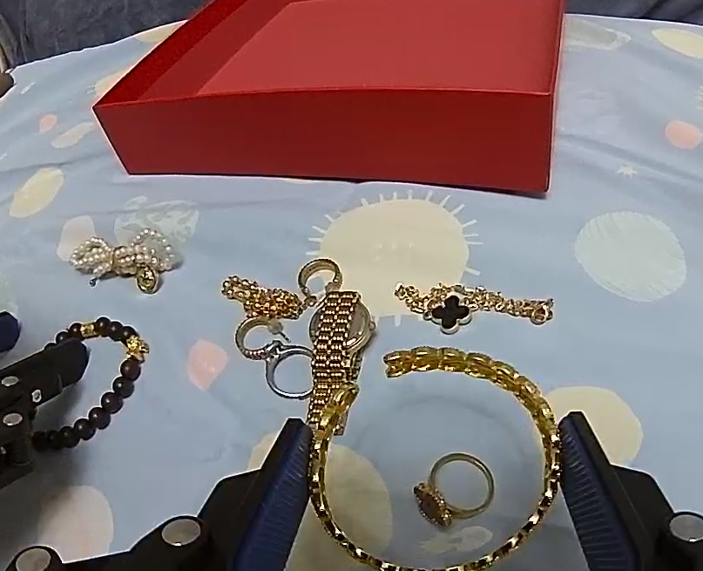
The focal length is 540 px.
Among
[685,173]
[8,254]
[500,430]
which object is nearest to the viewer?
[500,430]

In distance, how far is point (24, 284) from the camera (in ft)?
0.83

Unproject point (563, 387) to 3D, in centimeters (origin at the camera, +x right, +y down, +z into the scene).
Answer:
(6.8, 3.4, 16.3)

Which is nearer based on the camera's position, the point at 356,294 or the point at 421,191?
the point at 356,294

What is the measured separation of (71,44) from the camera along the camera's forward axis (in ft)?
3.18

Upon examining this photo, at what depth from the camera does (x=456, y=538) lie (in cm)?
14.0

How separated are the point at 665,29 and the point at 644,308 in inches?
10.21

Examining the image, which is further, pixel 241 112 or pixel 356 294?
pixel 241 112

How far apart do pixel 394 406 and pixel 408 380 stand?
1.1 centimetres

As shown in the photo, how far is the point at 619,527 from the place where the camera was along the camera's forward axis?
2.78 inches

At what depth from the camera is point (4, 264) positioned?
0.27m

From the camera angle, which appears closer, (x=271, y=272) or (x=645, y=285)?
(x=645, y=285)

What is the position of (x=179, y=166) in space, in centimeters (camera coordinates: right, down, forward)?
(-9.4, -6.4, 27.7)

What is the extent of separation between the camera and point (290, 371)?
18.9 cm

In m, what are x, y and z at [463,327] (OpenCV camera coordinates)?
(0.039, 0.015, 0.186)

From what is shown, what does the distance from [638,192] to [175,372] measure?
20.7cm

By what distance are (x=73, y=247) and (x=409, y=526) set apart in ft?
0.73

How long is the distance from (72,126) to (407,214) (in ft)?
0.94

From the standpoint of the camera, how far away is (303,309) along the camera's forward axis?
0.21 meters

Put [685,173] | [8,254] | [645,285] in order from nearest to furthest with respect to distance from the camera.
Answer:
[645,285], [685,173], [8,254]

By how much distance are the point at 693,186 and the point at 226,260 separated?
0.21 metres

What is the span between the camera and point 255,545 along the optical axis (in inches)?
3.10

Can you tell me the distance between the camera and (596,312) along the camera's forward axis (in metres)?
0.18
